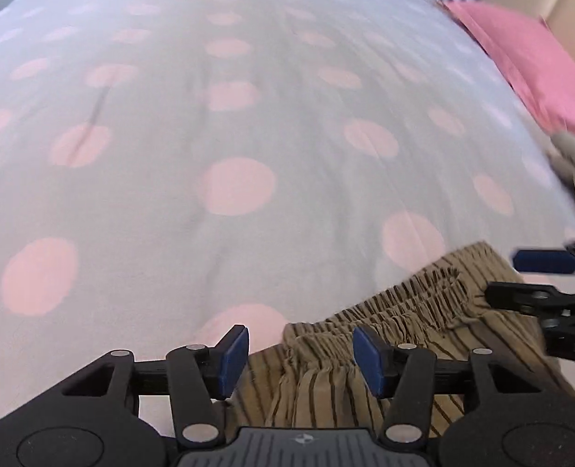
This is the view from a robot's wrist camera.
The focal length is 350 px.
> What is the distance between the camera and the spot at pixel (x=457, y=126) in millimetres?
475 millimetres.
> which of the spot at pixel (x=471, y=170) and the spot at pixel (x=161, y=257) does the camera see from farther away
The spot at pixel (x=471, y=170).
> Tell me the distance from the viewpoint to the spot at pixel (x=79, y=83). (Unit: millimetres)
371 millimetres.
> Looking at this photo, is the spot at pixel (x=156, y=119) or the spot at pixel (x=245, y=253) farther from where the picture was taken?
The spot at pixel (x=156, y=119).
> The spot at pixel (x=87, y=148) is how far from the camera in millimetres?
306 millimetres.
> I'm wondering how far the spot at pixel (x=156, y=119) is from the spot at pixel (x=471, y=170). (Unit: millimetres)
395 millimetres.
